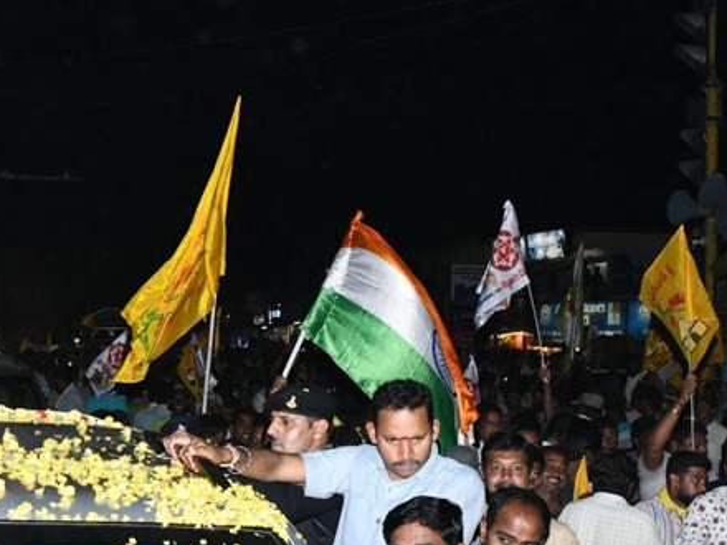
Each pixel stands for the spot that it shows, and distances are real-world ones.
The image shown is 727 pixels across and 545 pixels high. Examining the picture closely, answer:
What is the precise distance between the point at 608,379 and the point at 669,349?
6839 mm

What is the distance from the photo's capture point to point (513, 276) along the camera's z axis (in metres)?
14.1

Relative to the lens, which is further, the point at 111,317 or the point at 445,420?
the point at 111,317

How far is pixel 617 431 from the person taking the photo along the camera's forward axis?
48.8 ft

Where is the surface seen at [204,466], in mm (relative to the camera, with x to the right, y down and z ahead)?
(-451, 551, 4710)

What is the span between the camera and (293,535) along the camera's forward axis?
4108mm

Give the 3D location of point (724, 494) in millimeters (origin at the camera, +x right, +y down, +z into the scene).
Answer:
(1900, 1183, 9045)

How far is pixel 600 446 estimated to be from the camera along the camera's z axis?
37.9ft

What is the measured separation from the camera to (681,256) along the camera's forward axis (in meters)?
13.8

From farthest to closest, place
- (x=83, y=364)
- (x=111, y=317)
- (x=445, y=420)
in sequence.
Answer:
(x=111, y=317) → (x=83, y=364) → (x=445, y=420)

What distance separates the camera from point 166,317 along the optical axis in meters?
9.56

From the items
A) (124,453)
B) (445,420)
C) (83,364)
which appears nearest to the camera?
(124,453)

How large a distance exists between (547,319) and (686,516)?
144 feet

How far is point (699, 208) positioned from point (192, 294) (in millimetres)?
11999

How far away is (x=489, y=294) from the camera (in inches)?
566

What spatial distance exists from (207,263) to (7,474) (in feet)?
18.0

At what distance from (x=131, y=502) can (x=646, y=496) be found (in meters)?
7.49

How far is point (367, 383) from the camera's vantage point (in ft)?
28.9

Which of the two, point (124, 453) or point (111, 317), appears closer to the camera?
point (124, 453)

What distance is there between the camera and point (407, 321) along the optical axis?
8863 mm

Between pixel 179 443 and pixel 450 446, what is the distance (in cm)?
419

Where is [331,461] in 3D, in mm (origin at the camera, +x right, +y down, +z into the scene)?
(-125, 745, 6575)

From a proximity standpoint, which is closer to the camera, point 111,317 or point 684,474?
point 684,474
